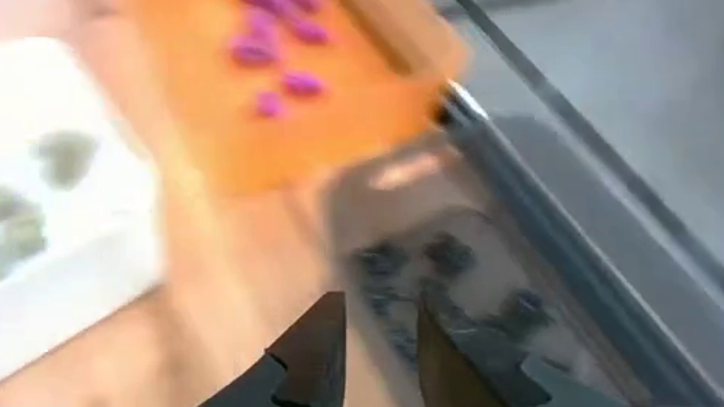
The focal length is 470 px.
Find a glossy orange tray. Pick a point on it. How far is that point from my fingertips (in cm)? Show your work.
Where the fingertips would meet: pixel (392, 320), depth ≈ 10.9 cm
Glossy orange tray: pixel (393, 55), depth ≈ 38.4 cm
Forward = object depth - fingertip depth = 38.4 - 10.9 = 27.5 cm
Right of the fingertips ≈ 2.7 cm
Down from the fingertips ≈ -16.8 cm
Straight-line distance = √(forward² + right² + down²) = √(27.5² + 2.7² + (-16.8)²) = 32.3 cm
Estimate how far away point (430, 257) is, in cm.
30.1
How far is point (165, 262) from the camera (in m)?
0.28
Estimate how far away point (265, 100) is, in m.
0.35
